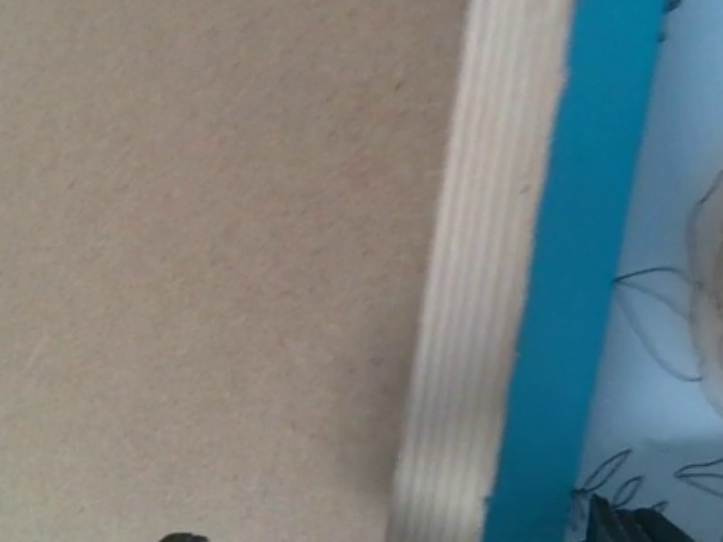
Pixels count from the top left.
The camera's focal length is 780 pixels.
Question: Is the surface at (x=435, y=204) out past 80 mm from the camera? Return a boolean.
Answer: true

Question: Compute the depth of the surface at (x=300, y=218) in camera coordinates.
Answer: It's about 12.6 cm away.

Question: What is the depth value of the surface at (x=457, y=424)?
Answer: Depth: 9.4 cm.

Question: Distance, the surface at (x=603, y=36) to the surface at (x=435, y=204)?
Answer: Approximately 3.4 cm.

